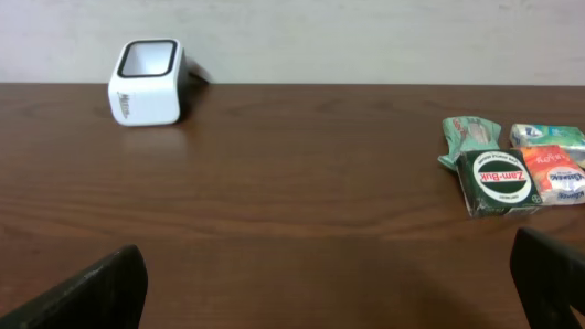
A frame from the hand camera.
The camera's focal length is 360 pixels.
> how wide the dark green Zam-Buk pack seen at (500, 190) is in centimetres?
6.4 centimetres
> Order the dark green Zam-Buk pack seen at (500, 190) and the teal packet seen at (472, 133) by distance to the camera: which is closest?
The dark green Zam-Buk pack
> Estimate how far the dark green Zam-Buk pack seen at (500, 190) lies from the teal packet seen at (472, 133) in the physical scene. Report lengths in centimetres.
9.8 centimetres
